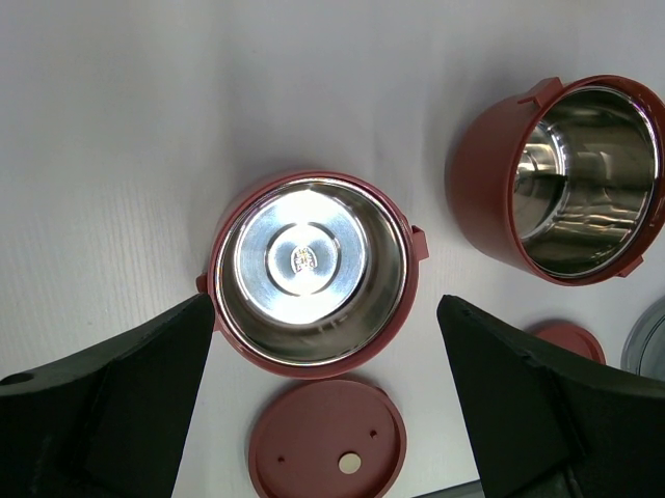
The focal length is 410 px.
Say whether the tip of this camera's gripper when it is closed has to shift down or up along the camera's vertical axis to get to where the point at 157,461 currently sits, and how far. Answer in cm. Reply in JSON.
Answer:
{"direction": "down", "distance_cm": 3.3}

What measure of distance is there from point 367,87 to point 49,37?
0.706ft

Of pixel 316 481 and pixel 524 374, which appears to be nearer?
pixel 524 374

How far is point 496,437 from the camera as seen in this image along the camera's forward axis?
0.333 feet

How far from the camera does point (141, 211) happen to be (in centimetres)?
29.2

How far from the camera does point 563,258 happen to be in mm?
323

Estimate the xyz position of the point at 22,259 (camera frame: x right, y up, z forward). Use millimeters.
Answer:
(-217, -5, 279)

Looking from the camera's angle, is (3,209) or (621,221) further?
(621,221)

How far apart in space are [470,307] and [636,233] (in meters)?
0.257

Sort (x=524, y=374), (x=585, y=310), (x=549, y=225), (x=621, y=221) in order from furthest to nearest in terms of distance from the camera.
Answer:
(x=585, y=310) > (x=549, y=225) > (x=621, y=221) > (x=524, y=374)

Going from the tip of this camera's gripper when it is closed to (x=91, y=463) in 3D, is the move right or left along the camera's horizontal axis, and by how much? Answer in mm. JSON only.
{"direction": "left", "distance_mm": 43}

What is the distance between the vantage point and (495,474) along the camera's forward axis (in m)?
0.102

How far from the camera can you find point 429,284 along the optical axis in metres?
0.367

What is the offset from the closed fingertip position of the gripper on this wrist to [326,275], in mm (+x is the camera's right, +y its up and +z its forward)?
(-4, 0, 188)

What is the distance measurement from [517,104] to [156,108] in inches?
9.77

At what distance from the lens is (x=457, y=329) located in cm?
13.2

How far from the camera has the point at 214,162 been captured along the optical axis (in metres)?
0.297

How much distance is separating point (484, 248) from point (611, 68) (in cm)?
21.6

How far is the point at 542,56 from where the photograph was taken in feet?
1.136

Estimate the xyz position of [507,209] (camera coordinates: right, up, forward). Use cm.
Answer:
(11.3, 2.8, 26.2)

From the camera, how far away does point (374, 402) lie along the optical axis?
1.213 feet

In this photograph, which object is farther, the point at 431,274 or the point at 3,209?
the point at 431,274

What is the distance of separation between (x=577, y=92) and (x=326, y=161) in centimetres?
18.0

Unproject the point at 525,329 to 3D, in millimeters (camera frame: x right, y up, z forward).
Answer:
(194, -78, 408)

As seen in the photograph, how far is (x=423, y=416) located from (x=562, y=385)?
0.357 metres

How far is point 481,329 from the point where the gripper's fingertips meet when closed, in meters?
0.057

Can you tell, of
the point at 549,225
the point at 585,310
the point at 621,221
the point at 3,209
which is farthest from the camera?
the point at 585,310
